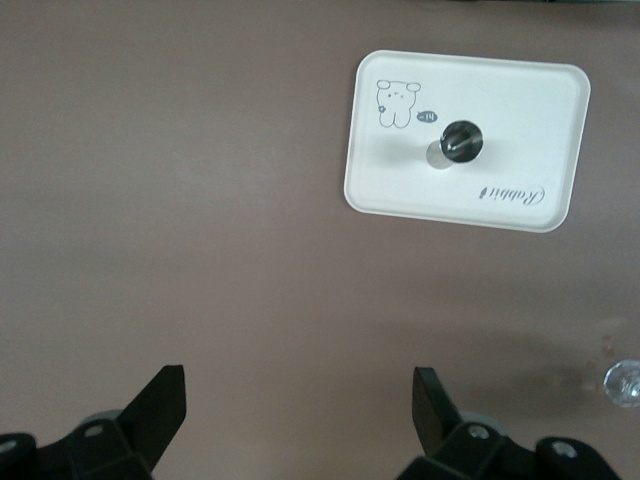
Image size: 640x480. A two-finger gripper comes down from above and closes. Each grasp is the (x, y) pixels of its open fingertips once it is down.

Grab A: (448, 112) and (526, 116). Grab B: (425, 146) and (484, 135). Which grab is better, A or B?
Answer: B

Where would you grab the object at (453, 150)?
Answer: [[442, 119], [469, 170]]

